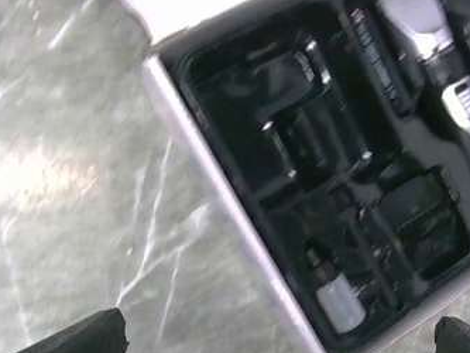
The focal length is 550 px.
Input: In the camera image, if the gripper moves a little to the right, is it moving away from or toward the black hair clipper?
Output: toward
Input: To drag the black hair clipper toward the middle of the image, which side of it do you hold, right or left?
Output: left
